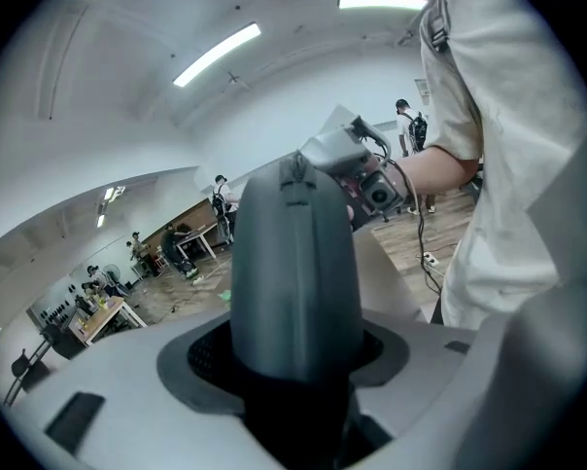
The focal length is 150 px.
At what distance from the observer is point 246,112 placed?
2.295 m

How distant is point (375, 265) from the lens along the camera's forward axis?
0.464 metres

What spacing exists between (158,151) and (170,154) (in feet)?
0.819

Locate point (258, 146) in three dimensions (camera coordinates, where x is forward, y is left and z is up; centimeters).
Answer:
(262.3, 67.5, 178.0)

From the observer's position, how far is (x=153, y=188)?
10.899 feet

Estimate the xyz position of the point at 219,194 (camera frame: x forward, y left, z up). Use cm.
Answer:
(234.8, 130.5, 72.4)

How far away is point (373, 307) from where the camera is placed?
332mm

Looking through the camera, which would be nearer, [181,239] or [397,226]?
[397,226]

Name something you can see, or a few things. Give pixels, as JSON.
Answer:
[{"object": "case", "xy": [293, 278]}]

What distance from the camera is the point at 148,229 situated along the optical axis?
4042 millimetres

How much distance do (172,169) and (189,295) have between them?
2.375 meters

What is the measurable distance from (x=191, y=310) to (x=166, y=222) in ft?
12.139

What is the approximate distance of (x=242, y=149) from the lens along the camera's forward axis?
2.663 m

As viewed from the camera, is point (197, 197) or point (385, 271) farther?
point (197, 197)

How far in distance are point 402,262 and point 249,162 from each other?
3097mm

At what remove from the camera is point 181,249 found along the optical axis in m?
3.518

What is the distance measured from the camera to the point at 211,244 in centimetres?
422.0

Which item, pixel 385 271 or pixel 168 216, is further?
pixel 168 216
